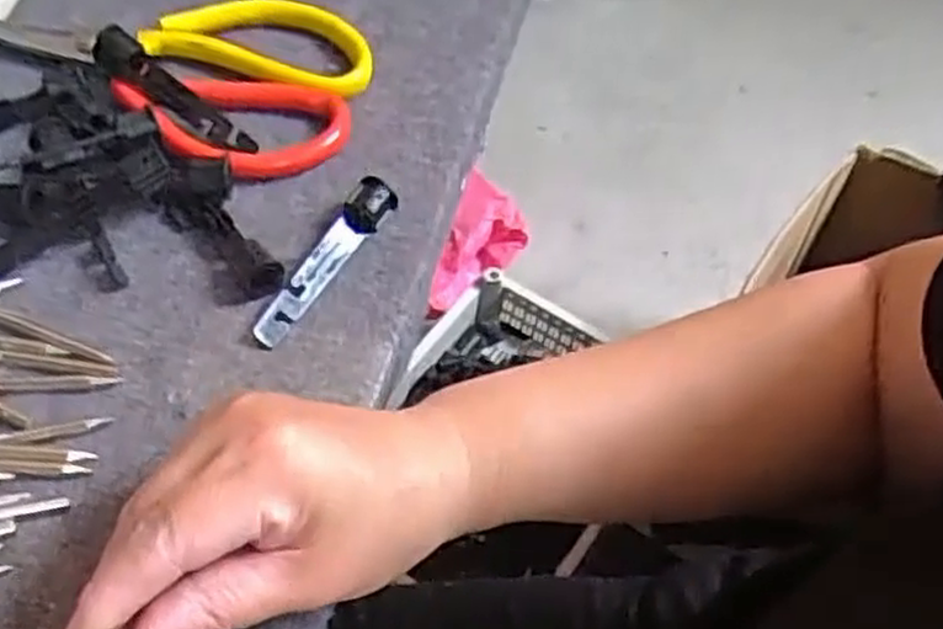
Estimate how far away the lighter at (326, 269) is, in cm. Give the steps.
Edge pixels: (386, 184), (261, 349)
Real size: about 8.2 cm
Apparent size = sqrt((386 - 261)^2 + (349 - 184)^2) = 207 px
Focal length: about 920 px
Depth = focal length * real size / apparent size = 920 * 8.2 / 207 = 36.4 cm
